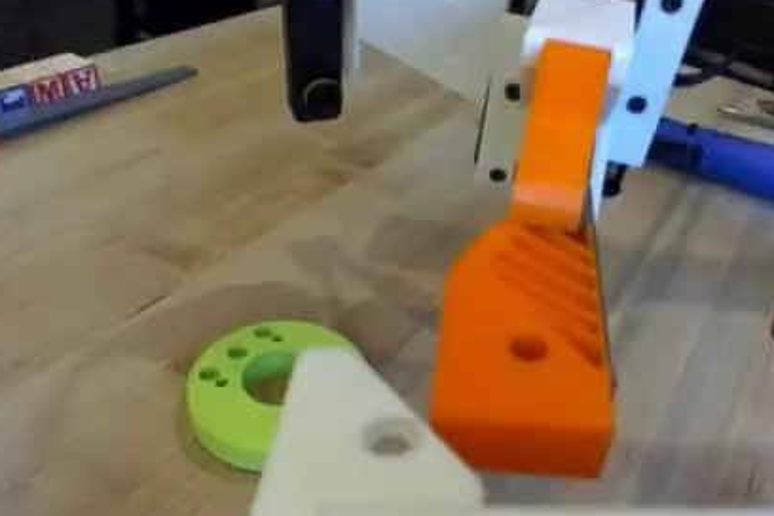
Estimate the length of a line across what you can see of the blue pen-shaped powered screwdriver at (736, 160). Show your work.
Real span ≈ 4.6 cm
Endpoints: (728, 186), (744, 137)
Span in pixels = sqrt((744 - 728)^2 + (186 - 137)^2) = 52 px
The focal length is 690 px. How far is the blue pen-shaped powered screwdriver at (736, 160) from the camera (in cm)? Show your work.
Distance from the camera = focal length * real span / span in pixels = 690 * 4.6 / 52 = 61.0 cm
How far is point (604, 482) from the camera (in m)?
0.350
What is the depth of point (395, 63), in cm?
76.1
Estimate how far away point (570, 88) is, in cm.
18.9
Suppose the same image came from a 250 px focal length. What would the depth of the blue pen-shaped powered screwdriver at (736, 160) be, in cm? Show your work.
Distance from the camera = focal length * real span / span in pixels = 250 * 4.6 / 52 = 22.1 cm
